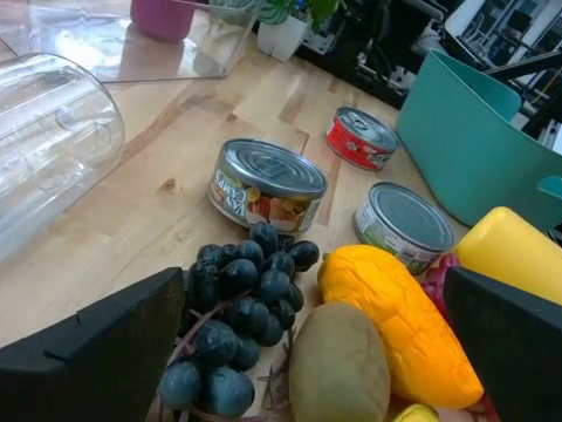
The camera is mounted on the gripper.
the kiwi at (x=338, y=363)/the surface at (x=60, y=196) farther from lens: The surface at (x=60, y=196)
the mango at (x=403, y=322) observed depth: 21 centimetres
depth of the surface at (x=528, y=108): 66 centimetres
